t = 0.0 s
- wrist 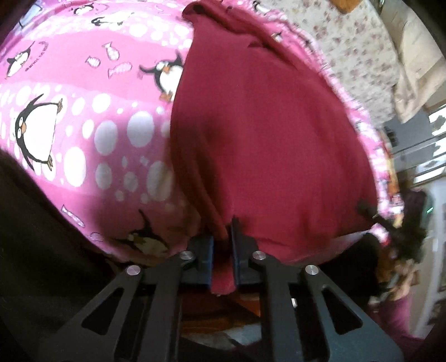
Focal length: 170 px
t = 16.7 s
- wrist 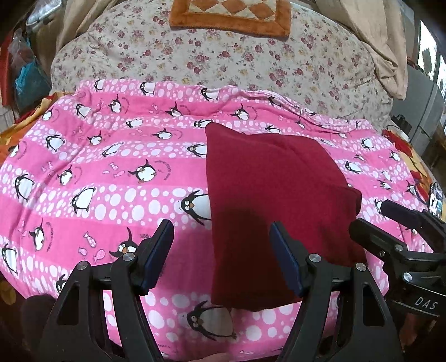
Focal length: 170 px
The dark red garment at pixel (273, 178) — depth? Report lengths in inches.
7.3 inches
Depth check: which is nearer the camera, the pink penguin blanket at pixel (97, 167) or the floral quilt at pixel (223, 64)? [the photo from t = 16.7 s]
the pink penguin blanket
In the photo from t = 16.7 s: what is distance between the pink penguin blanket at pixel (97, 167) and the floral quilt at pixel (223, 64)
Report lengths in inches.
17.2 inches
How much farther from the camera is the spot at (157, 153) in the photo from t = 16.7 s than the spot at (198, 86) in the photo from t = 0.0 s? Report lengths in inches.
7.1 inches
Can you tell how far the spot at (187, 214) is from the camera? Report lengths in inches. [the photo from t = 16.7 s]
8.3 inches
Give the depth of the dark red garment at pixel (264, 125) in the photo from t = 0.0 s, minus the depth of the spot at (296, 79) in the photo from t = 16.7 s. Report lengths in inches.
-12.2 inches
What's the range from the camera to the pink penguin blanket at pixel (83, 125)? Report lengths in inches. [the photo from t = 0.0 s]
3.2 inches
